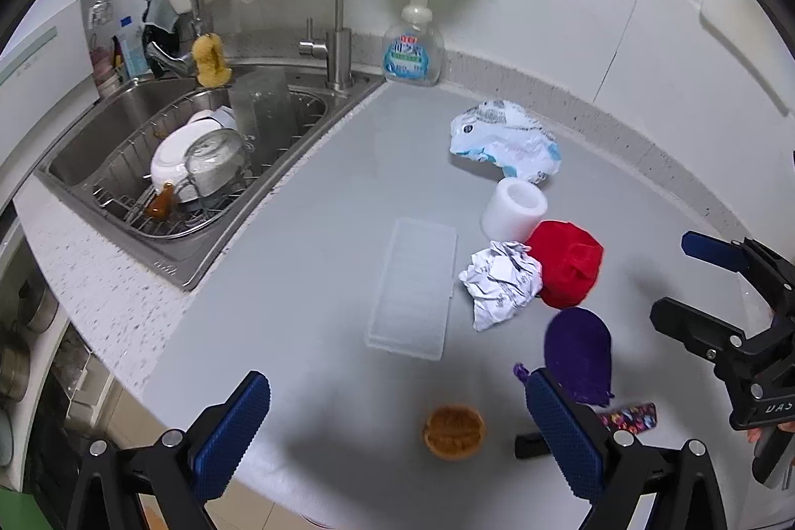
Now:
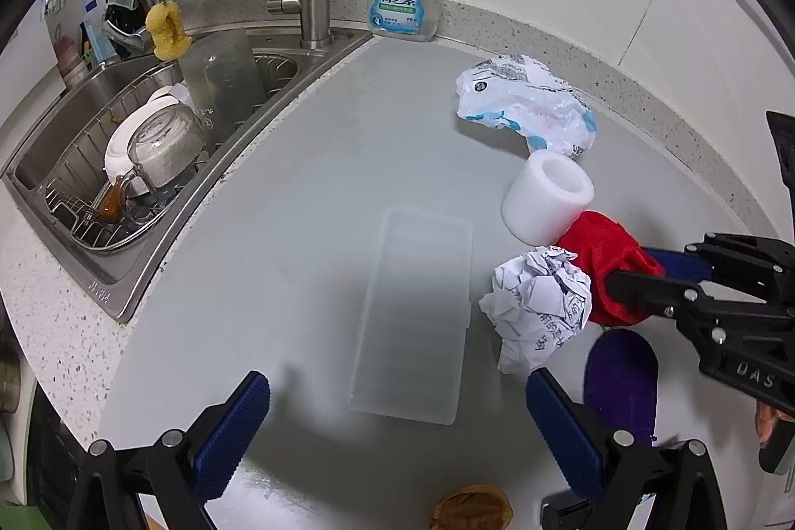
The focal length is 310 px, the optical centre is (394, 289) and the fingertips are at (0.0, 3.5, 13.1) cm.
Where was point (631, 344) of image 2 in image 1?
[585, 320]
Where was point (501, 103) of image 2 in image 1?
[483, 141]
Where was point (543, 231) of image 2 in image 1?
[509, 234]
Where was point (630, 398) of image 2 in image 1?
[584, 359]
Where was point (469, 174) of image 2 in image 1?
[457, 196]
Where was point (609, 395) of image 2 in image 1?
[566, 355]
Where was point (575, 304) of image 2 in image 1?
[525, 276]
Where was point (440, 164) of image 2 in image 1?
[436, 188]
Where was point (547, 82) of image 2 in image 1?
[522, 123]
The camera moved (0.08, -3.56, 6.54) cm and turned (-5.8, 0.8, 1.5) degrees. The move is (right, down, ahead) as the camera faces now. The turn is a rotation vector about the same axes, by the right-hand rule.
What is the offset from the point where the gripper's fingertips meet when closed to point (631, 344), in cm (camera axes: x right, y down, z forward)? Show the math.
In image 1: (585, 320)
Lens distortion: too large to triangulate
Depth ≈ 14.8 cm
Right of the camera ≈ 14.8 cm
Down from the camera ≈ 3.4 cm
From the fingertips = (right, down, depth) - fingertips = (14.8, 3.4, 14.8) - (0.0, 3.5, 13.1) = (14.8, -0.1, 1.7) cm
Between the fingers? no
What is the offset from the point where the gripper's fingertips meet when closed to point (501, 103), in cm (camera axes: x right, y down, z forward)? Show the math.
In image 1: (483, 141)
Lens distortion: too large to triangulate
Depth ≈ 17.7 cm
Right of the camera ≈ 7.5 cm
Down from the camera ≈ -12.9 cm
From the fingertips = (right, down, depth) - fingertips = (7.5, -12.9, 17.7) - (0.0, 3.5, 13.1) = (7.5, -16.4, 4.6) cm
Between the fingers? no
